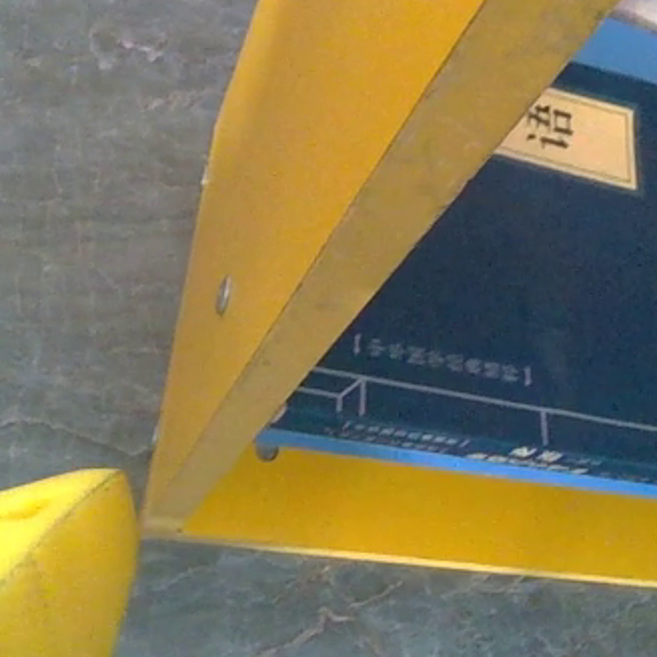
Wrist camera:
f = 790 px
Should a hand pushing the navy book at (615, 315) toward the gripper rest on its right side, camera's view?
yes
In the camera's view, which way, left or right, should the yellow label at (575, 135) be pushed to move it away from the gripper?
right
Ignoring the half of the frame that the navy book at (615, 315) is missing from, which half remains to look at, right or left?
right
